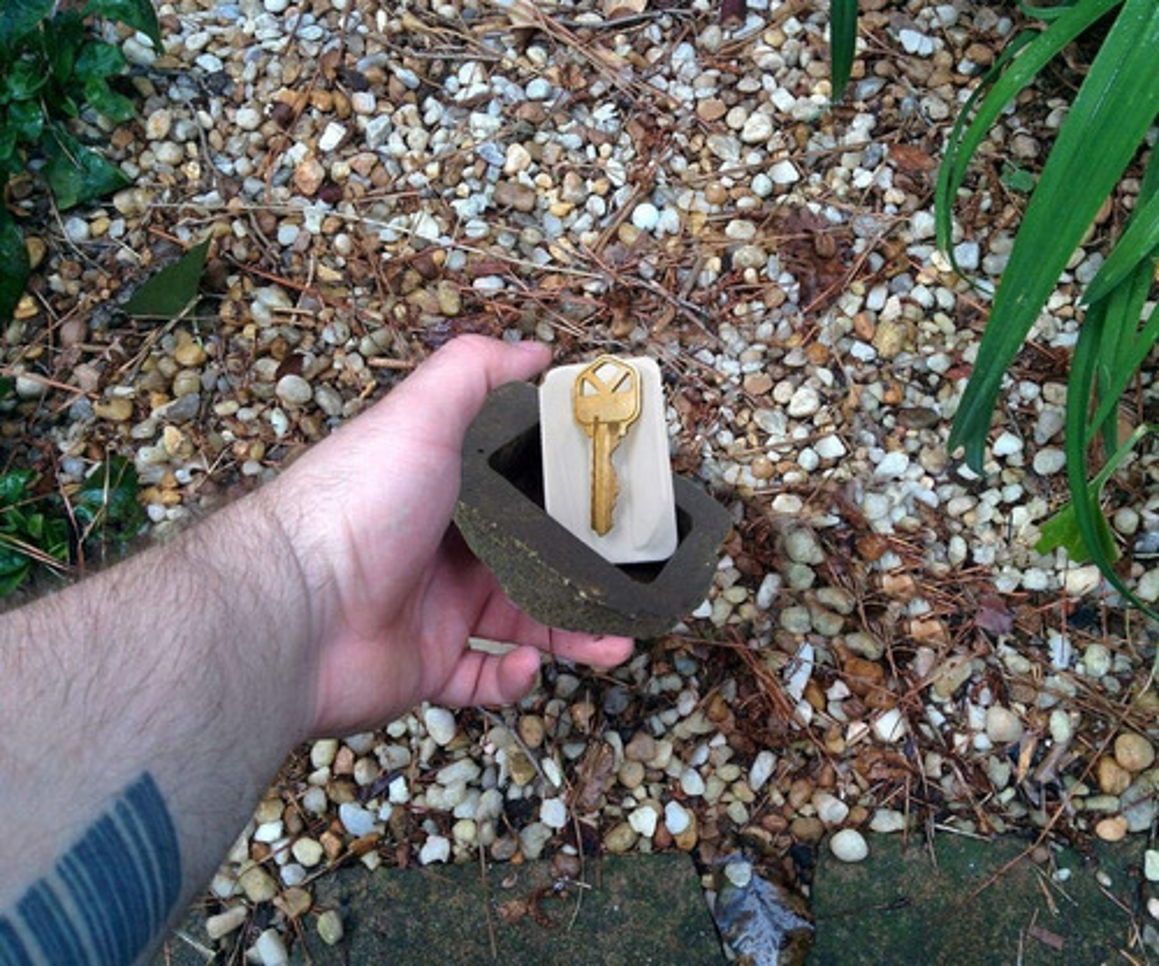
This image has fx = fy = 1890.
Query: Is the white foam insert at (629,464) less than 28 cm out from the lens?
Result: no
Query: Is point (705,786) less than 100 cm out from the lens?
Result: yes
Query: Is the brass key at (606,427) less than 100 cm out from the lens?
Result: yes
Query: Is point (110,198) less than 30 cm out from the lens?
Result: no
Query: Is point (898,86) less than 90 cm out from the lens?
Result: yes
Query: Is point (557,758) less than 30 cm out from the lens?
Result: no
